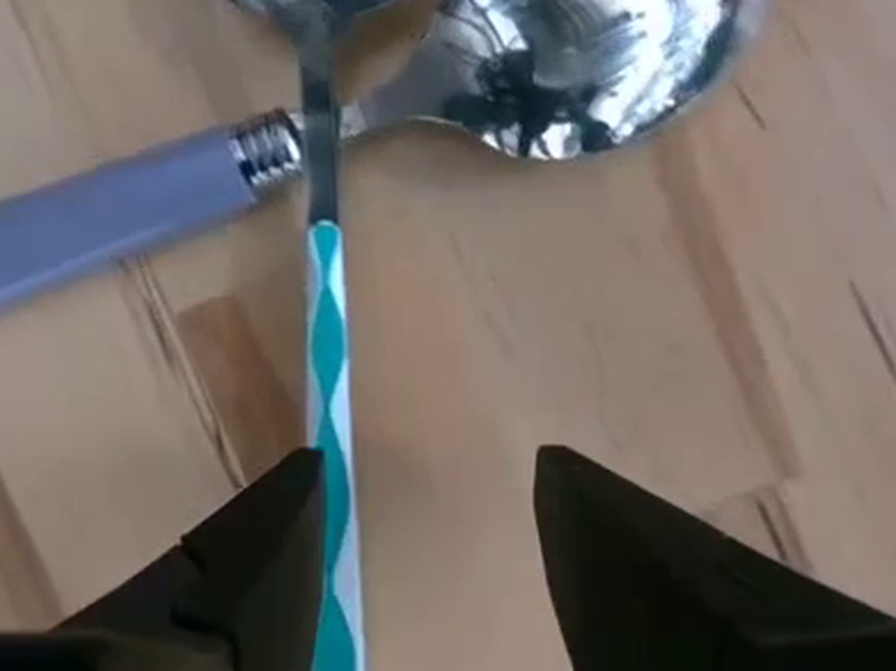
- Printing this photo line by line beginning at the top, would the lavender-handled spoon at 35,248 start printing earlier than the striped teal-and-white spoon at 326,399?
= yes
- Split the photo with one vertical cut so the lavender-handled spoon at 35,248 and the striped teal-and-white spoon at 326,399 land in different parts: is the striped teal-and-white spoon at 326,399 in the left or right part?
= right
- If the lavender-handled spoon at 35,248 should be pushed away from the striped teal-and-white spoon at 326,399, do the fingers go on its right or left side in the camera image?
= right
